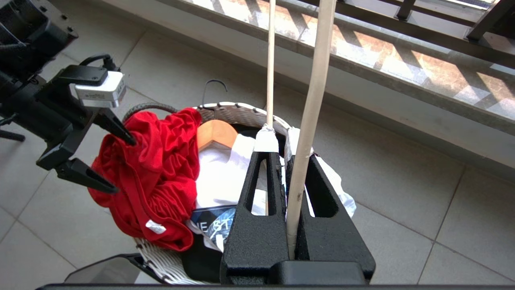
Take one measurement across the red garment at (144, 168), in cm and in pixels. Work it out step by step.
Physical span ≈ 20.6 cm
Edge pixels: (138, 237), (150, 112)
Apparent span = sqrt((150 - 138)^2 + (237 - 112)^2) = 126 px
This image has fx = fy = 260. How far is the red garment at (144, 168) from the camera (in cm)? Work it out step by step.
Distance = focal length * physical span / apparent span = 260 * 20.6 / 126 = 42.5 cm
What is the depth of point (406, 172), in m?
0.72
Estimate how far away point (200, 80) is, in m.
0.91
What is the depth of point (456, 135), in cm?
60.5
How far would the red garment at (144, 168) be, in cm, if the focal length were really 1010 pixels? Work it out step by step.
Distance = focal length * physical span / apparent span = 1010 * 20.6 / 126 = 165.1 cm
